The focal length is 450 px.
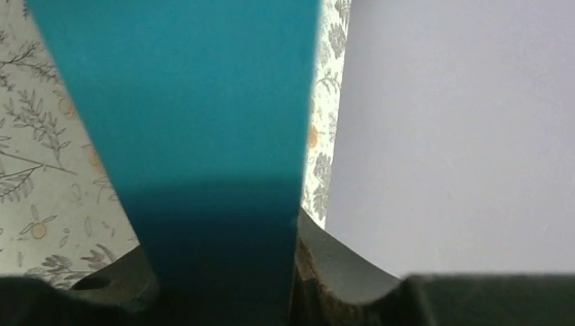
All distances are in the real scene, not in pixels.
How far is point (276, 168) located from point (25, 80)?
0.775 ft

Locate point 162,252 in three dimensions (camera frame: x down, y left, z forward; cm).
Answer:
(1.5, 2.1, 7.4)

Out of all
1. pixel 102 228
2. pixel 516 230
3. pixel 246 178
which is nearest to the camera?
pixel 246 178

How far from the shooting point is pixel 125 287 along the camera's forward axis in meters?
0.070

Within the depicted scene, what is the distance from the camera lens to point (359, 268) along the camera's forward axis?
0.277 feet

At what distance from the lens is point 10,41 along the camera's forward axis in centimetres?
23.2

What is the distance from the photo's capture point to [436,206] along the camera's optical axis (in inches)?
24.98

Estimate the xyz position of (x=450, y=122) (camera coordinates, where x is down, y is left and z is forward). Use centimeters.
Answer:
(-5.9, -23.1, 65.8)

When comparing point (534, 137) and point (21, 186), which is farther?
point (534, 137)

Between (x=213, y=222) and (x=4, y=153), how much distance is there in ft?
0.710

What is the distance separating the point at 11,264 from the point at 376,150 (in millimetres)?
546

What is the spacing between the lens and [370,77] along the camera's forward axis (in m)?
0.733

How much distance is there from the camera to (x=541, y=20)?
0.640 m

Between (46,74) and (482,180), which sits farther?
(482,180)

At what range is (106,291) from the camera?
6.7cm

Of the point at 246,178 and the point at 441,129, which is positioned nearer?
the point at 246,178

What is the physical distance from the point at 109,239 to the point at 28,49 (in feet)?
0.437

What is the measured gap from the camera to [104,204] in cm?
29.2

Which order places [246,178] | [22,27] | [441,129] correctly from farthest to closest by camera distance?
[441,129]
[22,27]
[246,178]

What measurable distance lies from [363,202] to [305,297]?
611 millimetres

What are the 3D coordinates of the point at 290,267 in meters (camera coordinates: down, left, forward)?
(0.019, 0.000, 0.081)

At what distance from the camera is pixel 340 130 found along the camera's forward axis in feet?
2.388

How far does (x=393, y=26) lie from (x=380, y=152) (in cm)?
21.7
